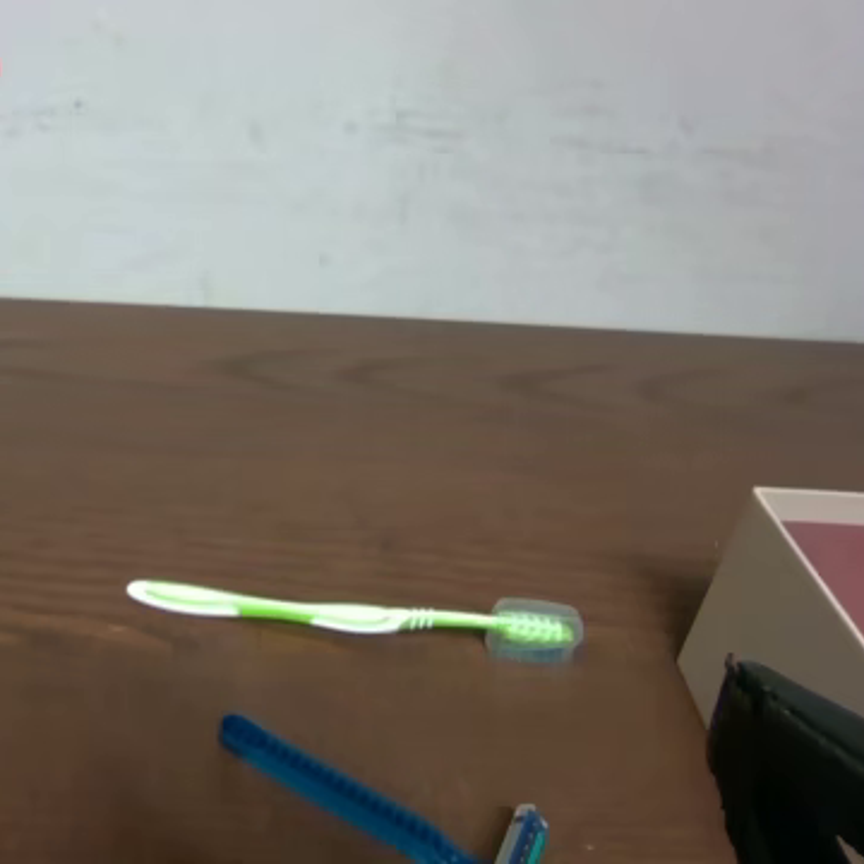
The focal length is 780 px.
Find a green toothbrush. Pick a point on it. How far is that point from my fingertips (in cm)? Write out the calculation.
Where the fingertips would meet: at (317, 709), depth: about 9.5 cm
Green toothbrush: at (536, 625), depth: about 31.5 cm
Forward = object depth - fingertip depth = 31.5 - 9.5 = 22.0 cm
Right of the fingertips: about 8.6 cm
Down from the fingertips: about 4.4 cm
Distance = sqrt(forward^2 + right^2 + down^2) = sqrt(22.0^2 + 8.6^2 + 4.4^2) = 24.0 cm
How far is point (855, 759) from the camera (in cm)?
6.7
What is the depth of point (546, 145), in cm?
55.3
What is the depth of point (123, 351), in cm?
54.3
